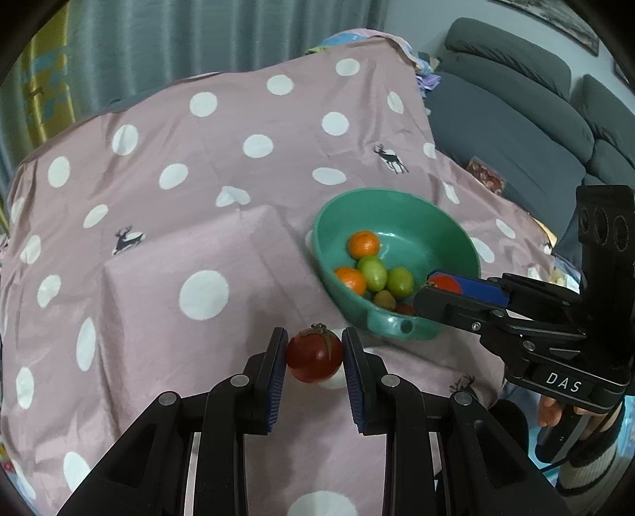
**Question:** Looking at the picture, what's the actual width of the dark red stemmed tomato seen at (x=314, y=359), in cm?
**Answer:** 2.7cm

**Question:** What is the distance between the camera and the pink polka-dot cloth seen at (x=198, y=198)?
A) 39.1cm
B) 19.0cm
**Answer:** A) 39.1cm

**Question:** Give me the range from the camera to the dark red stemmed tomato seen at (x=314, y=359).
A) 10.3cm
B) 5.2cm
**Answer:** A) 10.3cm

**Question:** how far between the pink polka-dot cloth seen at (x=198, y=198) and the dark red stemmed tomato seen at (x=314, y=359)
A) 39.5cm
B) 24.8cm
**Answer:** A) 39.5cm

